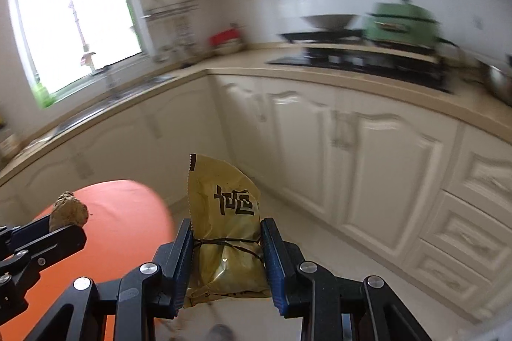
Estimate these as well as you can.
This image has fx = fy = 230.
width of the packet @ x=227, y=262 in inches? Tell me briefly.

About 1.3 inches, judging by the image.

